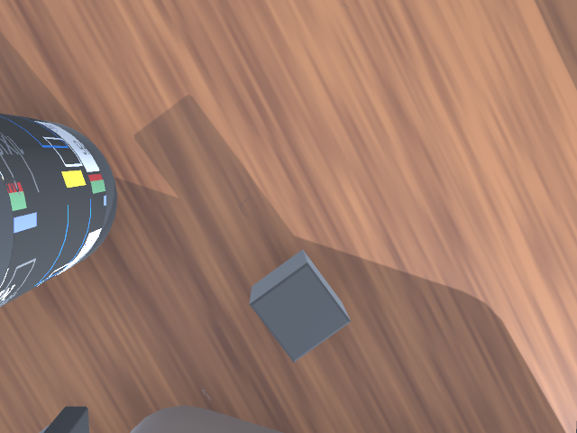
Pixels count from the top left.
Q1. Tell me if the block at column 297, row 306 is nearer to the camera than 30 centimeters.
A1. yes

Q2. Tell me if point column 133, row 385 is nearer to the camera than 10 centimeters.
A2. no

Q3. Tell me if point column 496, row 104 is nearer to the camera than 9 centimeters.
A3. no

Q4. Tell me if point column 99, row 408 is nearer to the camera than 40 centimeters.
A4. yes

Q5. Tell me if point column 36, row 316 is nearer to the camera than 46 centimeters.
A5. yes

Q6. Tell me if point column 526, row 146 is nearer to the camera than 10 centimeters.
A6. no

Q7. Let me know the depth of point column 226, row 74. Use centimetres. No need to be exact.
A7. 22 centimeters

